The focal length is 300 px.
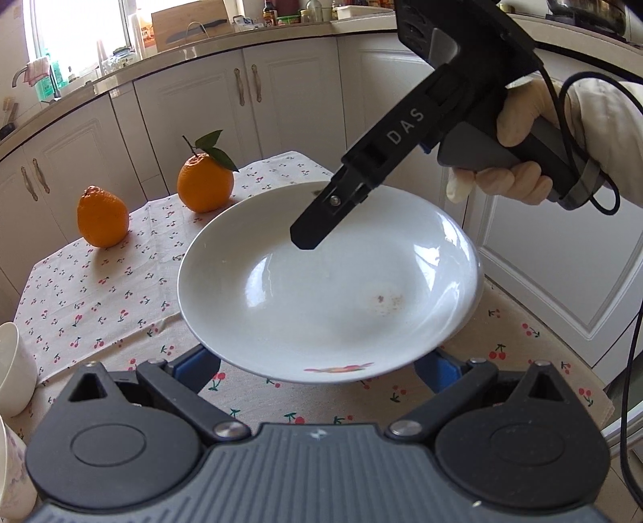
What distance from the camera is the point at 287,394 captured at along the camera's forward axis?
198 millimetres

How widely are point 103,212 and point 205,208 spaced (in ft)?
0.503

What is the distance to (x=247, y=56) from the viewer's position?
823 mm

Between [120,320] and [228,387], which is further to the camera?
[120,320]

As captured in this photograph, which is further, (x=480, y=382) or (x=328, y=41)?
(x=328, y=41)

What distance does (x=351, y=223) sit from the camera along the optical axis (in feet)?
0.751

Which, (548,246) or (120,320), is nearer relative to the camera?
(120,320)

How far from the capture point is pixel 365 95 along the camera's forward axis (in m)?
0.963

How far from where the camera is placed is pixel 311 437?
0.180 feet

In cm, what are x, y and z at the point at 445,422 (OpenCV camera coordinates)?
(3.1, 3.7, 6.2)

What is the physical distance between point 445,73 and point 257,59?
1.014 m

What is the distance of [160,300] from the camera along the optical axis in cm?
28.0

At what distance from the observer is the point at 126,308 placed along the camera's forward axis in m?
0.275

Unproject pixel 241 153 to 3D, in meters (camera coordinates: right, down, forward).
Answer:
(-0.288, -0.440, 1.043)

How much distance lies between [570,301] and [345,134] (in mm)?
1067

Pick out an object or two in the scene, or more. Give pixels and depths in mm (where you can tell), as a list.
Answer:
- blown-out window [80, 36]
- white plate [321, 290]: 188 mm
- table [100, 290]: 302 mm

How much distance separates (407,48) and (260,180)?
2.140 feet

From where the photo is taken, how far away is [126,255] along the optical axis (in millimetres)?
349
